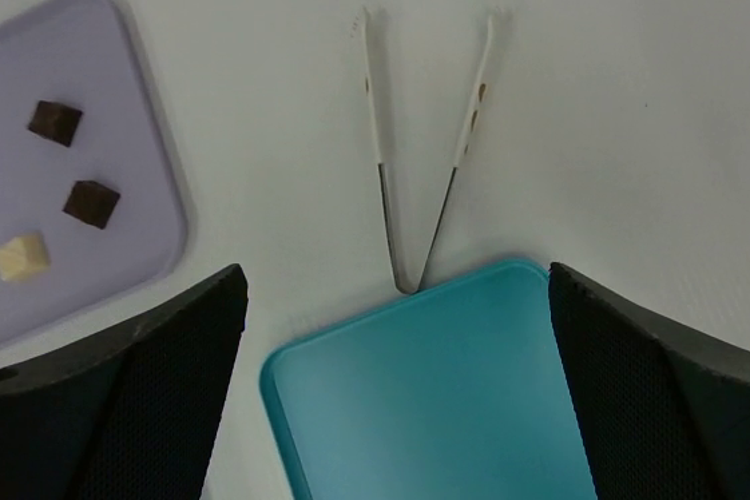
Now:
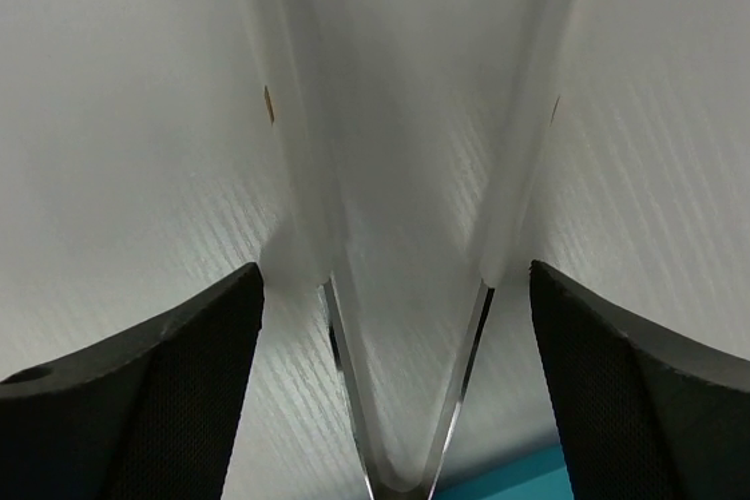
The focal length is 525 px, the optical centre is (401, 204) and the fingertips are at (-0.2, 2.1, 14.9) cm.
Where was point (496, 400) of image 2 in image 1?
[460, 241]
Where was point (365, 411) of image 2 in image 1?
[395, 239]
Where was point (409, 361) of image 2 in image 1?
[419, 214]
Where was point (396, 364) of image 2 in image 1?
[412, 215]
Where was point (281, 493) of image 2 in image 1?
[347, 290]
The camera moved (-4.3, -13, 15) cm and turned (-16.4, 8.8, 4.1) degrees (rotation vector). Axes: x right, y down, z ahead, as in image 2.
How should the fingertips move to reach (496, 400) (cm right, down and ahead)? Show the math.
Match in image 1: (460, 241)
Lens distortion: small
Corrected for the turn = (460, 241) rotated by (16.4, -8.8, -4.1) degrees = (376, 87)
Parallax in y = 87 − 400 = -313 px
Pixels from centre = 87 − 204 = -117 px
Depth = (focal length × move down − pixels from centre × move ahead) ÷ parallax = (525 × (-13) − (-117) × 15) ÷ (-313) = (-6825 − (-1755)) ÷ (-313) = -5070 ÷ (-313) = 16.2 cm
Right of the camera = (x − centre x) × depth ÷ focal length = (496 − 401) × 16.2 ÷ 525 = 2.9 cm
Down from the camera = (y − centre y) × depth ÷ focal length = (400 − 204) × 16.2 ÷ 525 = 6.0 cm
Offset = (right, down, depth) − fingertips = (2.9, 6.0, 16.2) − (-0.2, 2.1, 14.9) = (3.1, 3.9, 1.3) cm
Between the fingers? no
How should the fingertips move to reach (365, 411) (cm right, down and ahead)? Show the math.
Match in image 1: (395, 239)
Lens distortion: small
Corrected for the turn = (395, 239) rotated by (16.4, -8.8, -4.1) degrees = (309, 89)
Parallax in y = 89 − 411 = -322 px
Pixels from centre = 89 − 204 = -115 px
Depth = (focal length × move down − pixels from centre × move ahead) ÷ parallax = (525 × (-13) − (-115) × 15) ÷ (-322) = (-6825 − (-1725)) ÷ (-322) = -5100 ÷ (-322) = 15.8 cm
Right of the camera = (x − centre x) × depth ÷ focal length = (365 − 401) × 15.8 ÷ 525 = -1.1 cm
Down from the camera = (y − centre y) × depth ÷ focal length = (411 − 204) × 15.8 ÷ 525 = 6.2 cm
Offset = (right, down, depth) − fingertips = (-1.1, 6.2, 15.8) − (-0.2, 2.1, 14.9) = (-0.9, 4.1, 0.9) cm
Between the fingers? no
